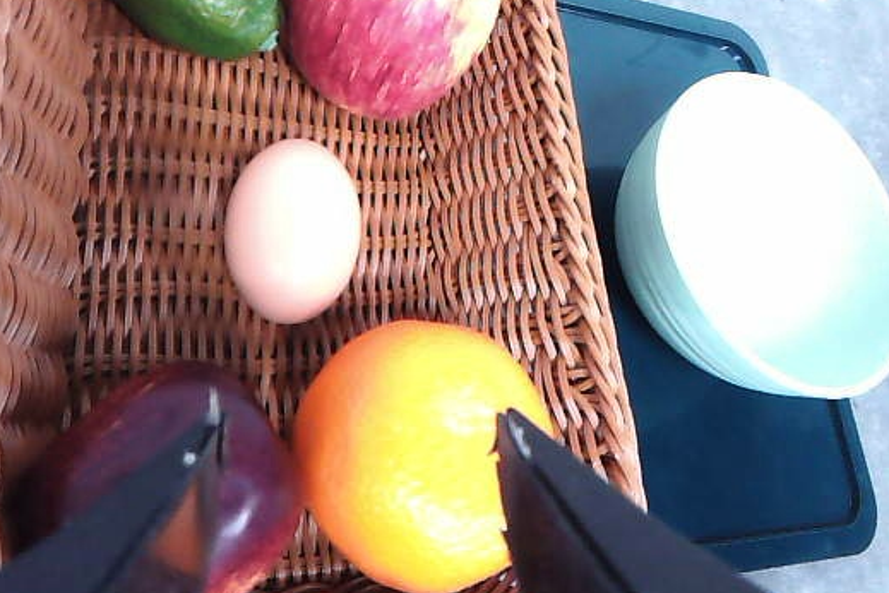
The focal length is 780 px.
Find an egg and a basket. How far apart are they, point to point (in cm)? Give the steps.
Egg: pixel (292, 209), depth ~ 23.9 cm
Basket: pixel (98, 144), depth ~ 26.1 cm
Offset in the image plane ~ 7.1 cm
Depth offset = 26.1 - 23.9 = 2.2 cm
Straight-line distance = sqrt(offset in the image plane**2 + depth offset**2) = sqrt(7.1**2 + 2.2**2) = 7.4 cm
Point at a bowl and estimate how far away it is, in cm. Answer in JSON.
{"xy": [756, 215], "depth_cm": 36.9}
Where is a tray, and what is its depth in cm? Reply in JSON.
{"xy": [761, 475], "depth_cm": 34.7}
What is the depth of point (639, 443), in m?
0.33
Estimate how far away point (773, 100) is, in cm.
34.8
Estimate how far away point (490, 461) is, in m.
0.21
